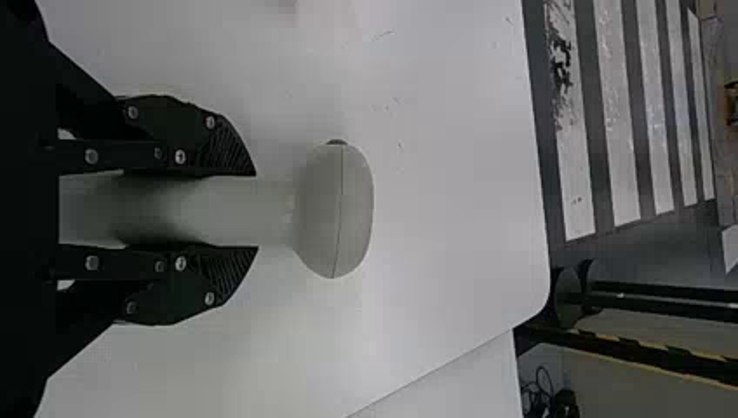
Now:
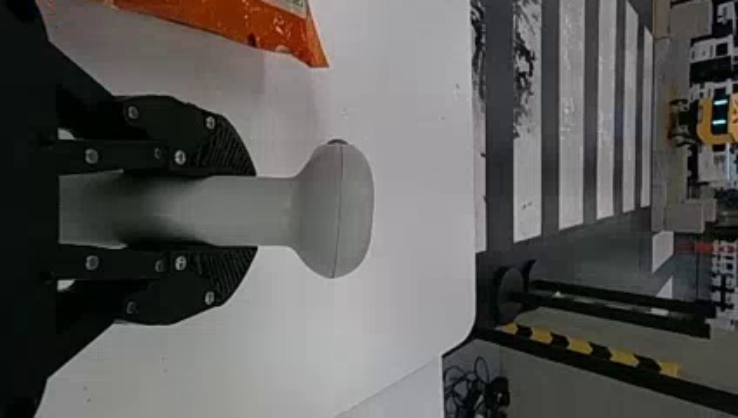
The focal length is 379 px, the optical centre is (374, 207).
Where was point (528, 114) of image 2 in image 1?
[569, 105]
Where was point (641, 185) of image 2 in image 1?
[702, 176]
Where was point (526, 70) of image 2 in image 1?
[563, 60]
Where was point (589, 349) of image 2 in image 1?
[664, 347]
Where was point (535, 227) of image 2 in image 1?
[588, 224]
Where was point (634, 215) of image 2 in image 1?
[698, 208]
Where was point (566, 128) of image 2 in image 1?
[612, 118]
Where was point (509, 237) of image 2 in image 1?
[560, 236]
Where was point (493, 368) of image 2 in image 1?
[557, 381]
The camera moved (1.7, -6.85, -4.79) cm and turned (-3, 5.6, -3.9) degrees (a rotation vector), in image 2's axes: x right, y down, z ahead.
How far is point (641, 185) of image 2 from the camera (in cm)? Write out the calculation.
In image 1: (702, 176)
Lens distortion: small
Without the rotation = (702, 176) rotated by (3, -5.6, 3.9) degrees = (645, 179)
Parallax in y = 179 − 185 = -6 px, too small to triangulate
Depth by eye ≈ 466.0 cm
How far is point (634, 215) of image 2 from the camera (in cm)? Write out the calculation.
In image 1: (698, 208)
Lens distortion: small
Without the rotation = (698, 208) rotated by (3, -5.6, 3.9) degrees = (639, 208)
Parallax in y = 208 − 215 = -7 px, too small to triangulate
Depth by eye ≈ 446.9 cm
